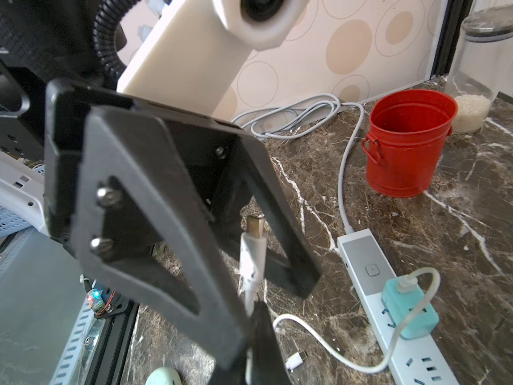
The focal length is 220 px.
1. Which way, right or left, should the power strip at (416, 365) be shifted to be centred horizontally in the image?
left
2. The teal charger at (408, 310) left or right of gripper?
right
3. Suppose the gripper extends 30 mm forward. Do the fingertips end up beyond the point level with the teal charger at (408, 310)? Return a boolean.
False
